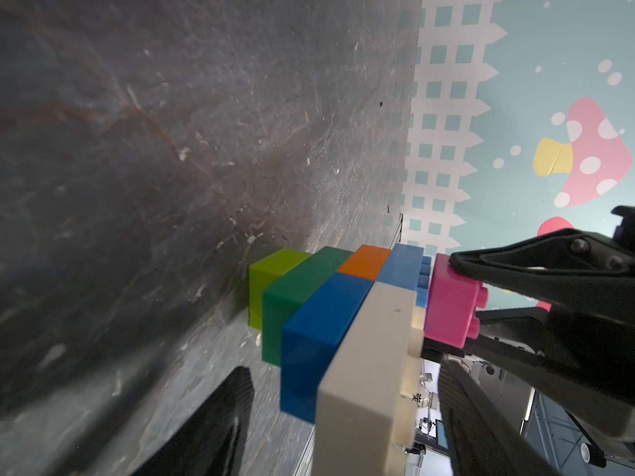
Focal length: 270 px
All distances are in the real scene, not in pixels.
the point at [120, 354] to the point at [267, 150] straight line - 9.0 centimeters
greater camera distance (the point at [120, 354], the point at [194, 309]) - the point at [194, 309]
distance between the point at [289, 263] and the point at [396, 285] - 5.5 centimeters
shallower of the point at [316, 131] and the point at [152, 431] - the point at [152, 431]
